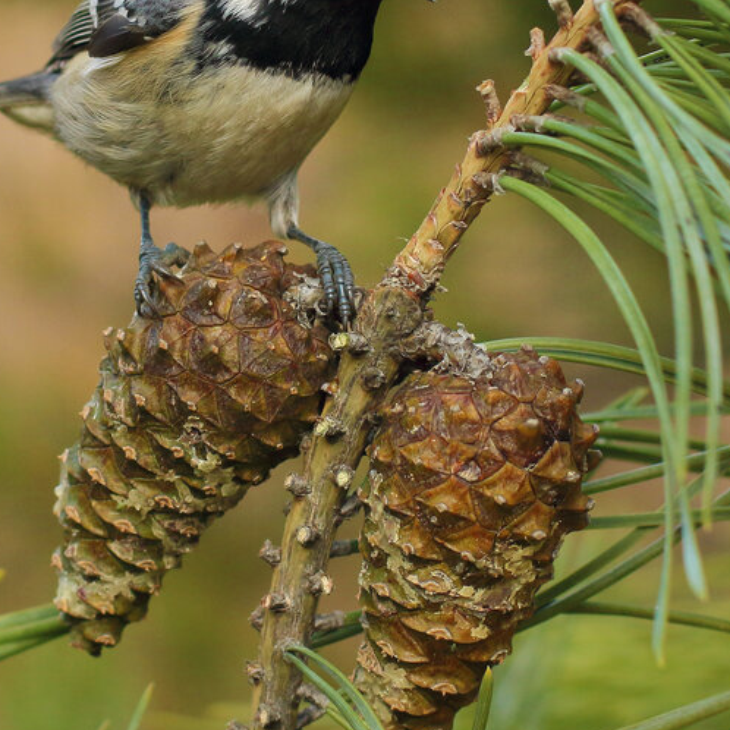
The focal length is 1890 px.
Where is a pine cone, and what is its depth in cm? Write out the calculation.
Pixel: (183, 427)
Edge pixels: (75, 641), (283, 248)
Span in the image = sqrt((283 - 75)^2 + (641 - 248)^2) = 445 px
Real span: about 5.3 cm
Distance from the camera = focal length * real span / span in the image = 1890 * 5.3 / 445 = 22.5 cm
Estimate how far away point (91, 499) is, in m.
0.23
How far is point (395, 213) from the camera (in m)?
0.33
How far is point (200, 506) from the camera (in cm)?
22.6
